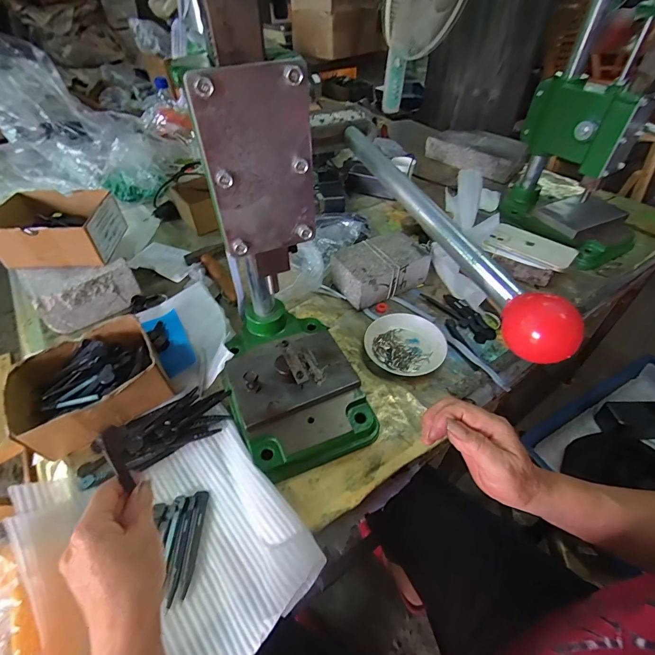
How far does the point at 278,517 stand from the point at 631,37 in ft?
9.202

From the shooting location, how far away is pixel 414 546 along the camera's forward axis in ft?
1.346

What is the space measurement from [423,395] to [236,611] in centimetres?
31.7

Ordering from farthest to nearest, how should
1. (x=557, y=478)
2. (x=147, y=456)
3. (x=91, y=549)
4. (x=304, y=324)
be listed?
(x=304, y=324) > (x=147, y=456) > (x=557, y=478) > (x=91, y=549)

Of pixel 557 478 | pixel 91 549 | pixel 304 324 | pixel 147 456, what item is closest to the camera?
pixel 91 549

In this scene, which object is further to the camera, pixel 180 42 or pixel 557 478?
pixel 557 478

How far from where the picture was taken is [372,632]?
0.730 meters

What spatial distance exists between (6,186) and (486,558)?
3.965 ft

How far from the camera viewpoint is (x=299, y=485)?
0.416 m

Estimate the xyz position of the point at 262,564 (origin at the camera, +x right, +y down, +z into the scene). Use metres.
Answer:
(-0.061, 0.223, 0.341)

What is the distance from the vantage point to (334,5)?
1.443 metres

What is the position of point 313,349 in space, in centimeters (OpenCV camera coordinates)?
(-1.9, 3.0, 48.9)

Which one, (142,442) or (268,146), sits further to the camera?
(142,442)

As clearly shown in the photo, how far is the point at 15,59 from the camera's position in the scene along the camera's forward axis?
0.945m

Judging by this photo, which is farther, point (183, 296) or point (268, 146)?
point (183, 296)

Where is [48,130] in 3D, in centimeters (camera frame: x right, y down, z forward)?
(-76.2, -53.8, 99.1)

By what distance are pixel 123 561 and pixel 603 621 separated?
0.315 m

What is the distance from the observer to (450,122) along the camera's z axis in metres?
2.070

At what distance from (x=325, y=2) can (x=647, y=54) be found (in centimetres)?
137.2

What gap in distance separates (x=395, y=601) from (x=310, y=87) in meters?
0.917

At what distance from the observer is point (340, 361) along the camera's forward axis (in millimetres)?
481

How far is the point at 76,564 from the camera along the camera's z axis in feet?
0.815

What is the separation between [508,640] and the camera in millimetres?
349
